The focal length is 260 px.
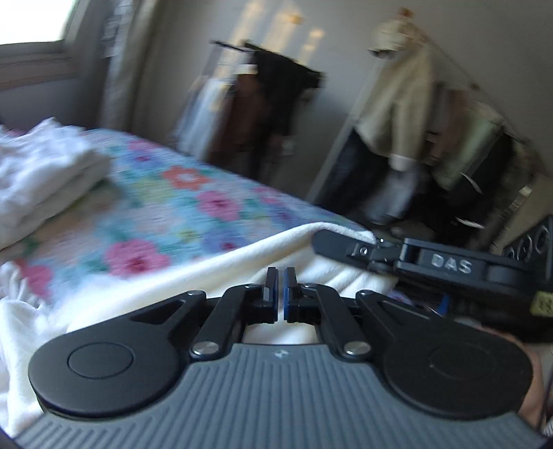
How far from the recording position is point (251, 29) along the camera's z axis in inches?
46.35

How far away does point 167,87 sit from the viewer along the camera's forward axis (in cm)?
129.4

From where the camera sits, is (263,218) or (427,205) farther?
(427,205)

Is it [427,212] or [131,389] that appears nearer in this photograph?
[131,389]

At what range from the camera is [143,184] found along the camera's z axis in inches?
29.64

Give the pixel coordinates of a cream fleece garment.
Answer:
[166, 290]

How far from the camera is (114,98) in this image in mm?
1025

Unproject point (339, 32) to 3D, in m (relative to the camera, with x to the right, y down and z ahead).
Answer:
(0.352, -1.089, 1.171)

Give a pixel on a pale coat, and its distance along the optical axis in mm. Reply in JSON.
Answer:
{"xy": [397, 103], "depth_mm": 1014}

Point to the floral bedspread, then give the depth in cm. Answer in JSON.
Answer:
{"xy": [180, 204], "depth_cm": 75.2}

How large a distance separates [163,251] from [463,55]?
190.2cm

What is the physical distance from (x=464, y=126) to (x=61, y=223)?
180.2 cm

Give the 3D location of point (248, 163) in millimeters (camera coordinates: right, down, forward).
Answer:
(-153, -287, 1277)

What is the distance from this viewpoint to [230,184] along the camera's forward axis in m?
1.01

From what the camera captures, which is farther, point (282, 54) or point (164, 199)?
point (282, 54)

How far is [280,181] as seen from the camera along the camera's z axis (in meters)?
1.52

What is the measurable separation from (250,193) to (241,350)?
96.2 centimetres

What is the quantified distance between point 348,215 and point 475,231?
929mm

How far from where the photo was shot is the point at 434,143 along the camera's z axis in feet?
3.56

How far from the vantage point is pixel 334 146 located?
1.41 meters
